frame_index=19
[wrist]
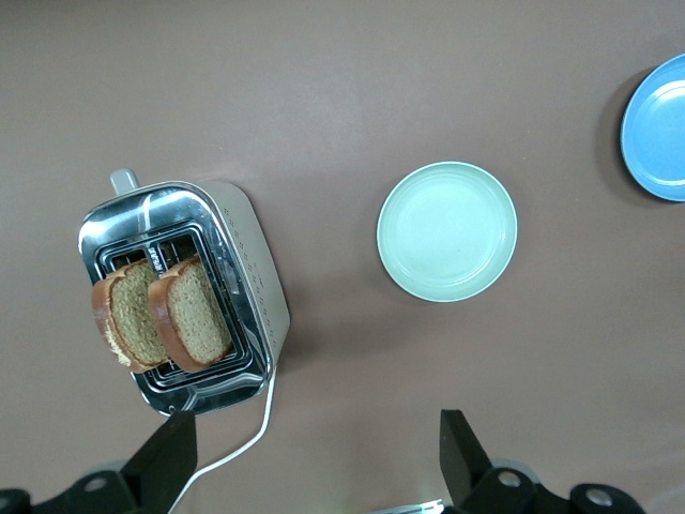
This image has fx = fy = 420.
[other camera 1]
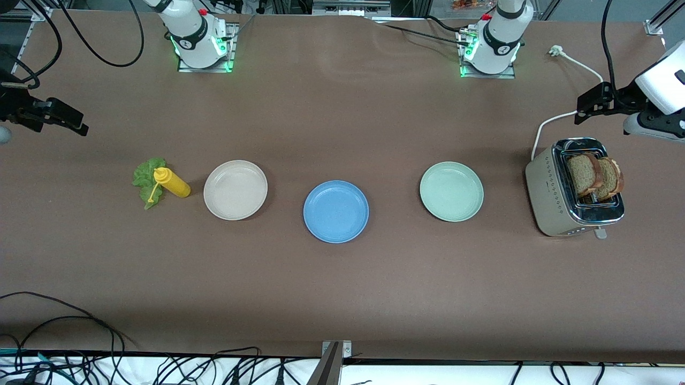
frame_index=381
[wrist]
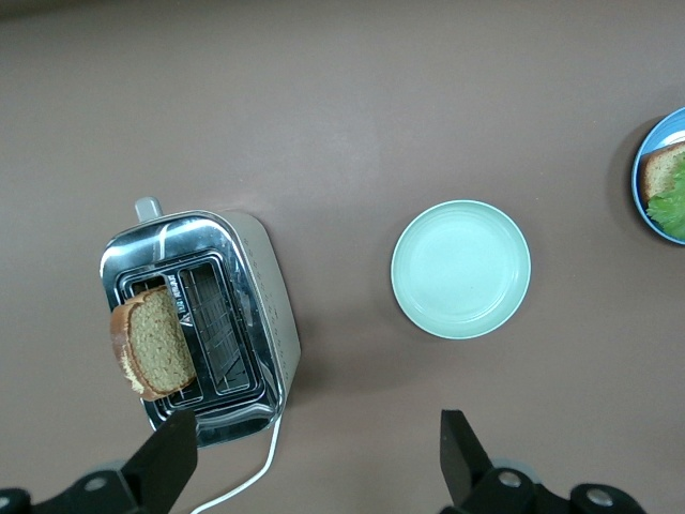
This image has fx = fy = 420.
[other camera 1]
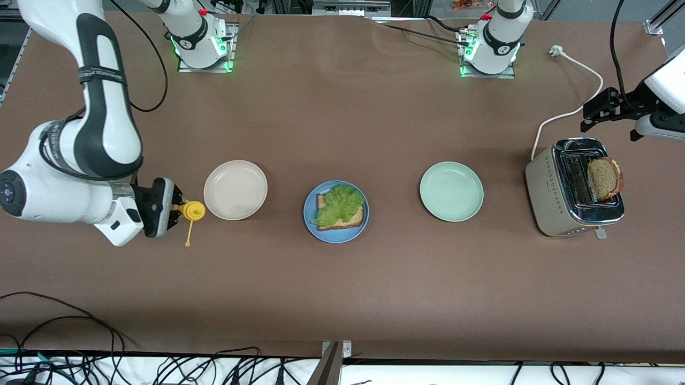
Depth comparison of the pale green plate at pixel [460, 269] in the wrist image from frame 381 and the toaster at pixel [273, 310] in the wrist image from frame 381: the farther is the pale green plate.
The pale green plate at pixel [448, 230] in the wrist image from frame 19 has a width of 0.20 metres.
